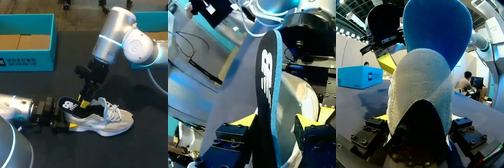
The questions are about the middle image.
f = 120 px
The estimated depth of the insole @ (268, 96) from the camera is 10.2 centimeters.
Looking through the camera, the point at (315, 74) is about 17.3 centimeters away.
Subtracting the depth of the point at (293, 55) from that of the point at (206, 92) gives 54.1 centimeters.
The nearer to the camera, of the point at (297, 22) and the point at (327, 139), is the point at (327, 139).
Seen from the camera, the point at (267, 89) lies at a depth of 10.4 centimeters.
Seen from the camera, the point at (268, 76) lies at a depth of 10.4 centimeters.
In the real scene, the insole @ (268, 96) and the point at (267, 89) are separated by 0.7 centimeters, point to point.
The straight-line distance between the point at (327, 139) and the point at (297, 22) is 13.2 centimeters.
